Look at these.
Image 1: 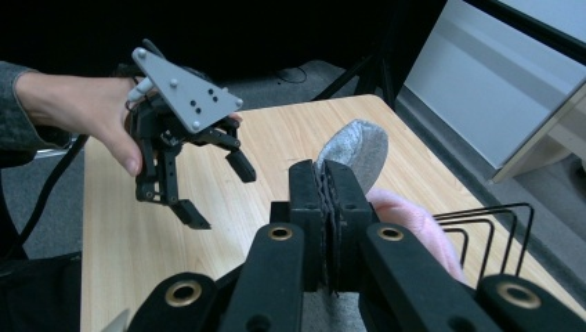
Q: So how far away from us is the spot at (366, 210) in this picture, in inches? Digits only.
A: 3.0
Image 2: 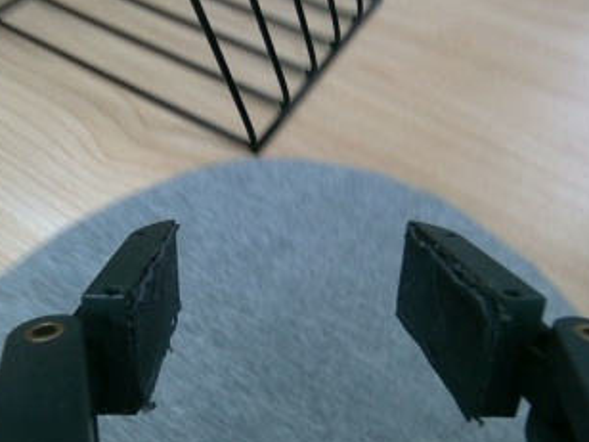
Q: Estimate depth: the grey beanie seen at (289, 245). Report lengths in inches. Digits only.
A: 6.8
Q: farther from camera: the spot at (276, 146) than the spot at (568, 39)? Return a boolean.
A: false
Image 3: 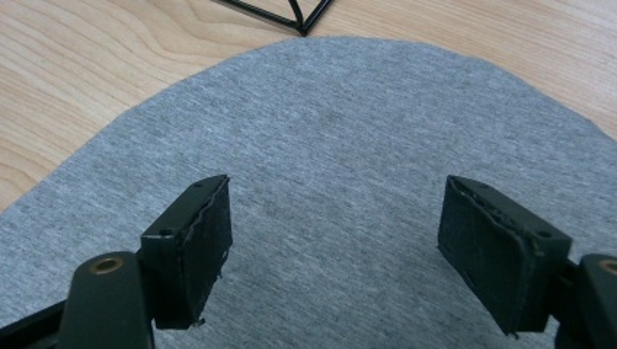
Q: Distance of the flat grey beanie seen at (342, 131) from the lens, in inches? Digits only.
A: 5.2
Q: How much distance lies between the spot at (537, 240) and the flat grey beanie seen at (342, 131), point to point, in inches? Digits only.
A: 3.2
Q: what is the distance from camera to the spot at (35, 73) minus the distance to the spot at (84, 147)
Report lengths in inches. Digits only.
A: 1.2
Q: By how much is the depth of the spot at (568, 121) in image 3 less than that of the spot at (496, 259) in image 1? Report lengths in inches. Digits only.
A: 12.6
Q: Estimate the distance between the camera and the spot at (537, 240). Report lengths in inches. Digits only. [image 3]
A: 2.4
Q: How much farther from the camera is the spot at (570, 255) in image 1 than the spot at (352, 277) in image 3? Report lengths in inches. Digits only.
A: 43.0
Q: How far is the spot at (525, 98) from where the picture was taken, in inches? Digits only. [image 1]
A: 48.3
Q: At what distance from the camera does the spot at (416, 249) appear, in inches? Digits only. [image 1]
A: 2.5
